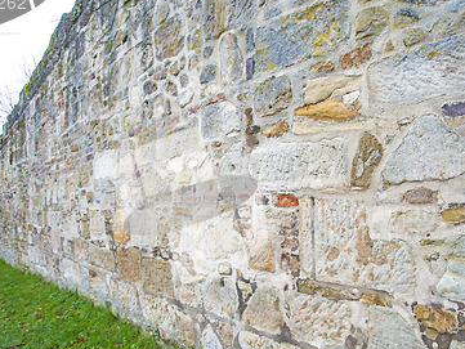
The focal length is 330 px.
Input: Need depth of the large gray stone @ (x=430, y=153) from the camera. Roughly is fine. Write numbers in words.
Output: one hundred seven centimetres
